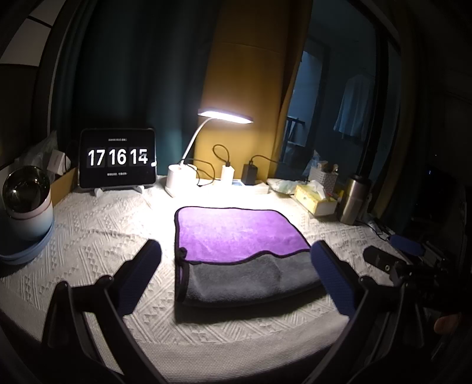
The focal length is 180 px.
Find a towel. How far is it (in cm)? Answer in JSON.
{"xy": [236, 256], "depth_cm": 32.5}
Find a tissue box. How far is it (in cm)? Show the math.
Position in the image: (309, 198)
Opposite edges: (309, 212), (318, 193)
Span in pixels = √((318 − 309)² + (212 − 193)²) = 21 px
True span ≈ 6.2 cm
Depth = focal length × true span ÷ span in pixels = 180 × 6.2 ÷ 21 = 53.1 cm
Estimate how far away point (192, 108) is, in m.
0.530
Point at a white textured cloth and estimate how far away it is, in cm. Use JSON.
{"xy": [100, 232], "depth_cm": 28.2}
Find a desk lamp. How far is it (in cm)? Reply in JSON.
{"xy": [180, 175], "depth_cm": 51.1}
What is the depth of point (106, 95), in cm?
39.9
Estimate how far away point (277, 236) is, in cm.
40.6
